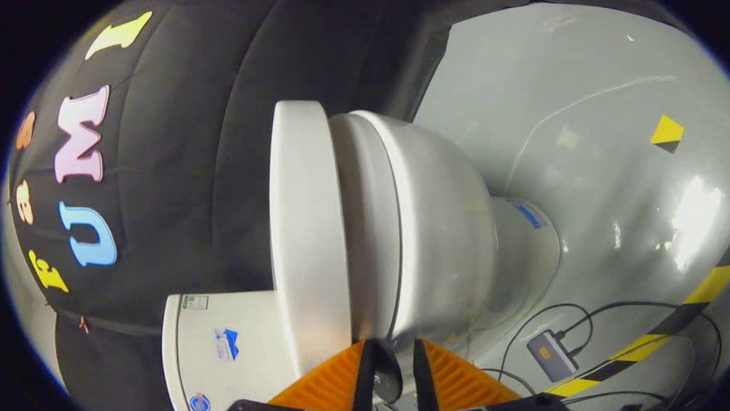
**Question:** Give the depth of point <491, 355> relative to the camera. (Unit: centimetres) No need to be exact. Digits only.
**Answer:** 42

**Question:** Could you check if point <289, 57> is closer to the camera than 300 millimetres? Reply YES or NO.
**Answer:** NO

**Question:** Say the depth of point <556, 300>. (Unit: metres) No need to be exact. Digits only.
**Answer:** 0.34

